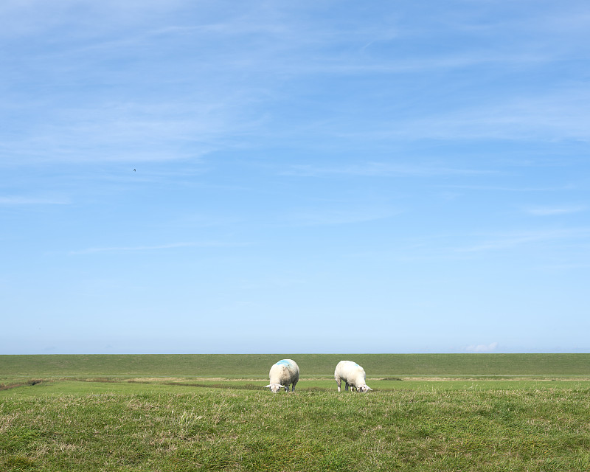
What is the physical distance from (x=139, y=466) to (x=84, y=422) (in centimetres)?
308

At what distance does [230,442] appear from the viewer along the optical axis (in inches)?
557

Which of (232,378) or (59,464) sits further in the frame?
(232,378)

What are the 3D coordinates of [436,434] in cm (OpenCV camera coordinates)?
(413, 579, 1527)

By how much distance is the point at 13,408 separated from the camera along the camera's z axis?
16.3 meters

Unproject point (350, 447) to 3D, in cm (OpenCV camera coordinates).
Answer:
(150, 569, 1406)

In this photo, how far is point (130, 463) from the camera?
43.2 feet

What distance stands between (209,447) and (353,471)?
3.82 meters

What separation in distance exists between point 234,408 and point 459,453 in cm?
706

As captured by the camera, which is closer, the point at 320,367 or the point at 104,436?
the point at 104,436

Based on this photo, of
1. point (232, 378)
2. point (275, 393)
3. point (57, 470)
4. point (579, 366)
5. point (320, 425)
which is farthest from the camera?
point (579, 366)

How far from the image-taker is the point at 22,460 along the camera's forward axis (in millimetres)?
12859

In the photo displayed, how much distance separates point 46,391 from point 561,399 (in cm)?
2646

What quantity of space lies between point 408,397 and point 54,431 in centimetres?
1188

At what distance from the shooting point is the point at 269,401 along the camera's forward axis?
60.4 feet

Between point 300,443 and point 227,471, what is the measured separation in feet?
7.38

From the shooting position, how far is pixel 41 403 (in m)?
17.3

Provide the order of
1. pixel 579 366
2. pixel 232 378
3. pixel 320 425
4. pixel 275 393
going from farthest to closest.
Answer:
pixel 579 366
pixel 232 378
pixel 275 393
pixel 320 425

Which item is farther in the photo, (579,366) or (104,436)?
(579,366)

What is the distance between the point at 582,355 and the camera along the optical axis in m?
78.6

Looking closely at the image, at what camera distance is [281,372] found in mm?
28234

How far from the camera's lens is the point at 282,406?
17.5 meters

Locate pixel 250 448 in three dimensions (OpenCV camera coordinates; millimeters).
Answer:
(-1190, 5654, 13930)
